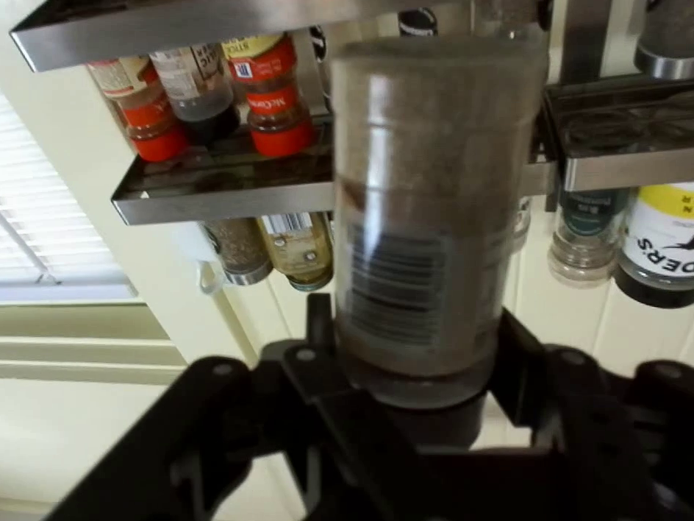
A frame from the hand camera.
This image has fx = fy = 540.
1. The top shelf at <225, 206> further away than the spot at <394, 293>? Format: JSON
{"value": true}
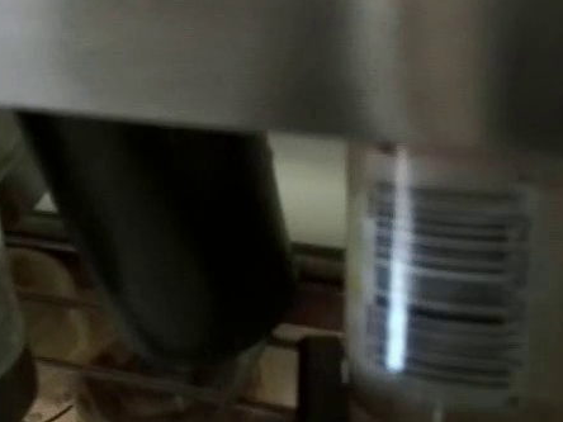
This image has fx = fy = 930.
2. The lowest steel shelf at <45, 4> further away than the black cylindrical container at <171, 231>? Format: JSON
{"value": false}
